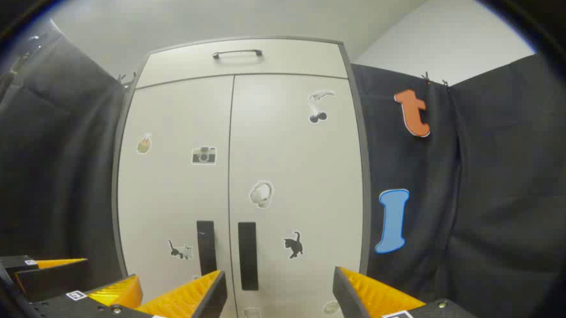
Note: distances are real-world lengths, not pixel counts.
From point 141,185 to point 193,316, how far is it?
337 mm

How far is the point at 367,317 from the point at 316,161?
0.291 m

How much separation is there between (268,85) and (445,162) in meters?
0.713

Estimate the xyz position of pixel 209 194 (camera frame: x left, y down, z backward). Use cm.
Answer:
(12.3, 6.6, -32.7)

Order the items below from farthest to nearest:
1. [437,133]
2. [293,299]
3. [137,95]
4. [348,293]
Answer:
1. [437,133]
2. [137,95]
3. [293,299]
4. [348,293]

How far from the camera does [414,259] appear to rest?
1.928 feet

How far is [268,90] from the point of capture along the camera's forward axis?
1.235 ft

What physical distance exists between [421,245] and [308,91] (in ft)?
2.381

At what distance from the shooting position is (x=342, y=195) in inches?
13.22

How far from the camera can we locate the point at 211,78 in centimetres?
37.9

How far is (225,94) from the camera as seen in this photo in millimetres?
371

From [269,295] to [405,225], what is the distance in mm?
585

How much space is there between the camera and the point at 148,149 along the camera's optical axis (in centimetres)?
33.9

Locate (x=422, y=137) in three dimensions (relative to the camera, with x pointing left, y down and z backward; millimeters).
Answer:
(-544, -119, -674)

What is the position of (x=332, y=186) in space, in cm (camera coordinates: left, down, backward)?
(-8.4, 5.1, -33.9)

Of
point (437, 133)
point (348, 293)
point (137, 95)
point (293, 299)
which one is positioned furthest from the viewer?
point (437, 133)

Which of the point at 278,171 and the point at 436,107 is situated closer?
the point at 278,171

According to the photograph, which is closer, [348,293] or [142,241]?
[348,293]

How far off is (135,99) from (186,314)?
18.98 inches

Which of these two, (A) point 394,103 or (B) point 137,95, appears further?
(A) point 394,103

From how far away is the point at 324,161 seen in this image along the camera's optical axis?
348 mm

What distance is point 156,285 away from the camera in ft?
0.911

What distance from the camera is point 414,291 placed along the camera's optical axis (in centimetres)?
56.5
